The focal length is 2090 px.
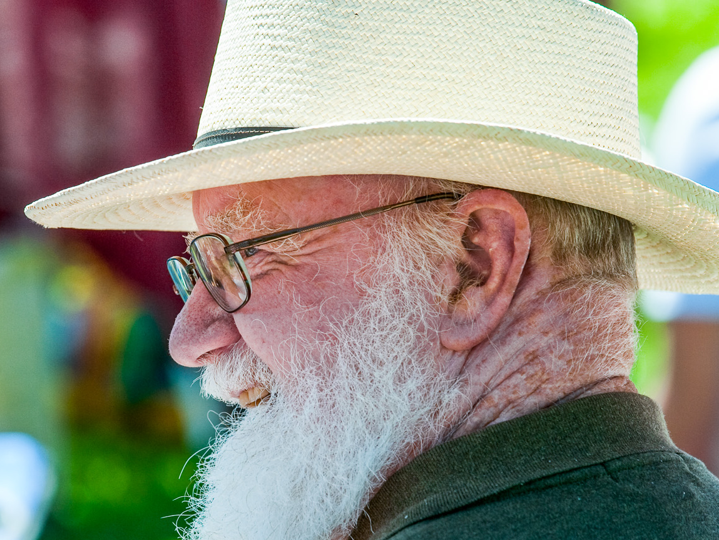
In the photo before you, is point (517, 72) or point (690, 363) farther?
point (690, 363)

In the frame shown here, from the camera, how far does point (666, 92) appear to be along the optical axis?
14929 mm

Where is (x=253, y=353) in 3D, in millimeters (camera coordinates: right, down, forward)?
(-152, 119, 2986)

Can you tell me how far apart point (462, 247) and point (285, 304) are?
0.31m

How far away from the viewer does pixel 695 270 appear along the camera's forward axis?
11.0ft

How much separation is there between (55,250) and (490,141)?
868 cm

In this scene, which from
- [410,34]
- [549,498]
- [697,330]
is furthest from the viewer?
[697,330]

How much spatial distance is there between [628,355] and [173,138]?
6.56m

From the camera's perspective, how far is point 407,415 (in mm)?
2666

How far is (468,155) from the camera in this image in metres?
2.51

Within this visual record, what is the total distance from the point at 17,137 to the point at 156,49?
2.35 ft

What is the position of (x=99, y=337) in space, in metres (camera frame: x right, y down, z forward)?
(-1.79, 0.46, 14.32)

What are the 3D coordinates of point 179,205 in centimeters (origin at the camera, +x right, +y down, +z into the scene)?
(-32, -12, 372)

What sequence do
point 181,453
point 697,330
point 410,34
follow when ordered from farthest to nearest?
1. point 181,453
2. point 697,330
3. point 410,34

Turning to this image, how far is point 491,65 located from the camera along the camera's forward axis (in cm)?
266

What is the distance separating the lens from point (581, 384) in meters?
2.58

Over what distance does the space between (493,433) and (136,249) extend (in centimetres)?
710

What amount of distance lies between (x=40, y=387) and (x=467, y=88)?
27.4 ft

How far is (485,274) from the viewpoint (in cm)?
268

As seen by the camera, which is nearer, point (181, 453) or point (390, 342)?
point (390, 342)

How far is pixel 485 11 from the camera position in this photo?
2.68 m

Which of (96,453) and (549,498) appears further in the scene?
(96,453)

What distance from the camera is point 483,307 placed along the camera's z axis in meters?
2.66
